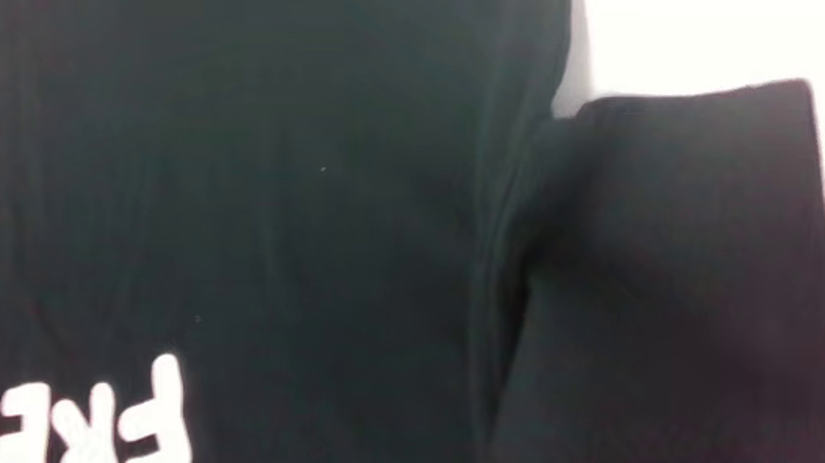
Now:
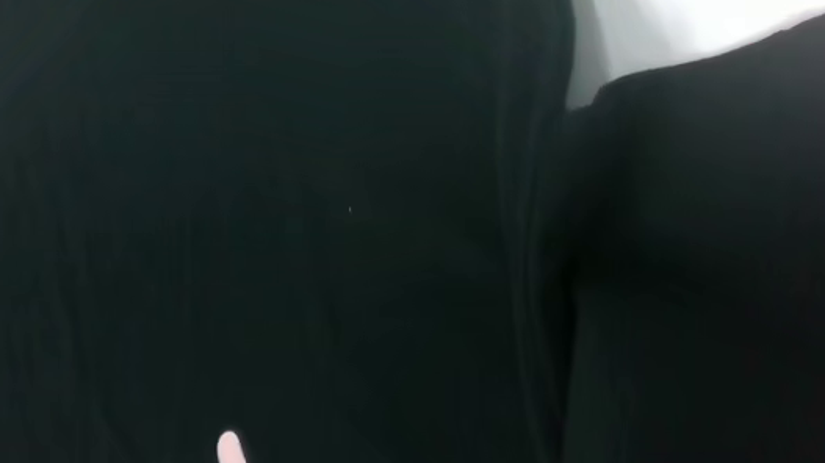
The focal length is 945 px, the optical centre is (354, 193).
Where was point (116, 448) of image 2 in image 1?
[48, 354]
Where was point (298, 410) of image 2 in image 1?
[242, 344]
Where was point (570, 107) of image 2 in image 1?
[554, 114]
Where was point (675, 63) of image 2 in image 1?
[655, 95]
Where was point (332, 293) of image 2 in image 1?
[295, 242]
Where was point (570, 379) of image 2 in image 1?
[508, 355]
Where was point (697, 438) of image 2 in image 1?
[612, 423]
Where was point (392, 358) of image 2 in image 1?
[343, 311]
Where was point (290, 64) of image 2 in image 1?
[289, 21]
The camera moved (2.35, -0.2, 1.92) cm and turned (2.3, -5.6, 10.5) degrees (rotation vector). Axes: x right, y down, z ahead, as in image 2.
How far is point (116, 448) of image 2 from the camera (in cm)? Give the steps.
In image 1: (48, 354)
Lens distortion: small
Without the rotation = (48, 354) rotated by (-2.3, 5.6, -10.5) degrees = (182, 433)
Shift in x = 182 - 116 = 66 px
Pixels from centre = 182 - 354 = -172 px
Depth = (focal length * move right - pixels from centre * move ahead) / shift = (945 * 2.35 - (-172) * 1.92) / 66 = (2220.75 - (-330.24)) / 66 = 2550.99 / 66 = 38.7 cm
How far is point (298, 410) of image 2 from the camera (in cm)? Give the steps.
In image 1: (242, 344)
Lens distortion: small
Without the rotation = (242, 344) rotated by (-2.3, 5.6, -10.5) degrees = (367, 392)
Shift in x = 367 - 298 = 69 px
Pixels from centre = 367 - 354 = 13 px
Depth = (focal length * move right - pixels from centre * move ahead) / shift = (945 * 2.35 - 13 * 1.92) / 69 = (2220.75 - 24.96) / 69 = 2195.79 / 69 = 31.8 cm
